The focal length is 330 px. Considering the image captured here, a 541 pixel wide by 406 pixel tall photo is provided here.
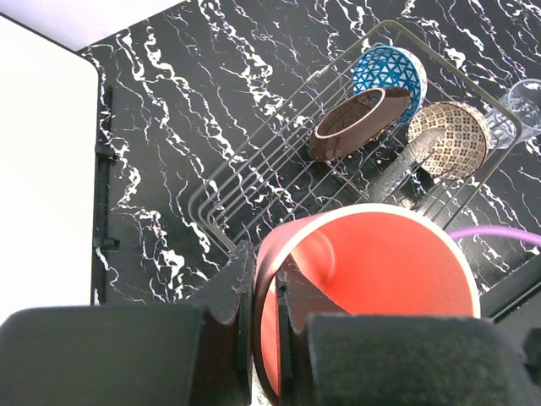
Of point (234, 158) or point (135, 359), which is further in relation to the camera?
point (234, 158)

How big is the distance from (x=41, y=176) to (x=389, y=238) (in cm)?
46.1

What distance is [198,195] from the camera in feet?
1.708

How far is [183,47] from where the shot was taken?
1.908 feet

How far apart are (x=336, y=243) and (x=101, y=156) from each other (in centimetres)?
45.8

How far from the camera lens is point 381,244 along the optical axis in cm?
15.7

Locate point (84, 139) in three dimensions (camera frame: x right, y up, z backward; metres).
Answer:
(-0.284, 0.101, -0.495)

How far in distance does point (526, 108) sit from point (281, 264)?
0.632 meters

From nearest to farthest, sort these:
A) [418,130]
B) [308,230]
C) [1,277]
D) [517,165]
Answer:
[308,230], [1,277], [418,130], [517,165]

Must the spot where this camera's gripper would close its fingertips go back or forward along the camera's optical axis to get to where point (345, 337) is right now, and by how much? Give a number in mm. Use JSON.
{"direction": "back", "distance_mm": 110}

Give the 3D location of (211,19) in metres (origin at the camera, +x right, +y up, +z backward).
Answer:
(-0.110, 0.342, -0.598)

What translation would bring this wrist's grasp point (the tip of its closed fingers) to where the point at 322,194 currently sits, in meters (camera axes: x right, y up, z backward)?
(0.083, 0.038, -0.377)

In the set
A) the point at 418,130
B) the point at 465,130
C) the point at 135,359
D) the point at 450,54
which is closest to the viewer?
the point at 135,359

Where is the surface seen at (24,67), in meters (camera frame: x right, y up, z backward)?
(-0.336, 0.189, -0.444)

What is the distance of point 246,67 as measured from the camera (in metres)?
0.576

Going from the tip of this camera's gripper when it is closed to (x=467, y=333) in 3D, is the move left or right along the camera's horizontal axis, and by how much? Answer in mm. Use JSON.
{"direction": "right", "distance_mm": 21}

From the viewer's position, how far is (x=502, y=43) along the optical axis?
60.2cm

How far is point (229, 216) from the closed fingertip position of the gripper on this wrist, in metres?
0.370

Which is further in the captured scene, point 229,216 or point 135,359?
point 229,216

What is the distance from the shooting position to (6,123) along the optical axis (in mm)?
411

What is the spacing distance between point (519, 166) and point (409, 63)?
0.948 ft

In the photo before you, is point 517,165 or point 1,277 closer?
point 1,277

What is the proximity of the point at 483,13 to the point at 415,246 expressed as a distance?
0.701 meters

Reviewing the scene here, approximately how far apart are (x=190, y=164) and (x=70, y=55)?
0.247 meters

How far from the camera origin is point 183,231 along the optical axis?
1.662ft

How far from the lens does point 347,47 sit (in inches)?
23.28

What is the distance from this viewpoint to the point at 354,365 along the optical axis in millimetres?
36
